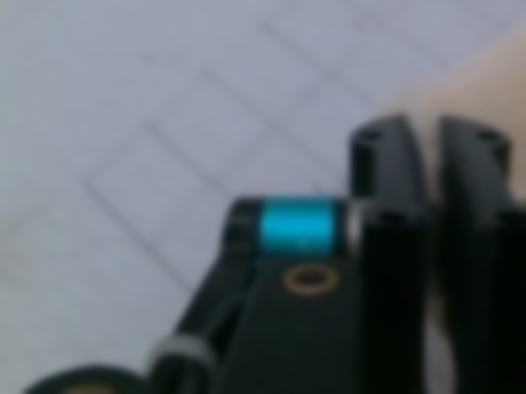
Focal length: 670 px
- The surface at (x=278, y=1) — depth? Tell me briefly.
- 0.175 metres, roughly.
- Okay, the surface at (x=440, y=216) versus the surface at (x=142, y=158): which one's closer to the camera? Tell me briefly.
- The surface at (x=440, y=216), it seems.
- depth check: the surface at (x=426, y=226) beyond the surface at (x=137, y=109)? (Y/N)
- N
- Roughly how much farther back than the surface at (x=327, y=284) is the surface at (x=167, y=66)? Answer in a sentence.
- Depth difference is 0.100 metres.
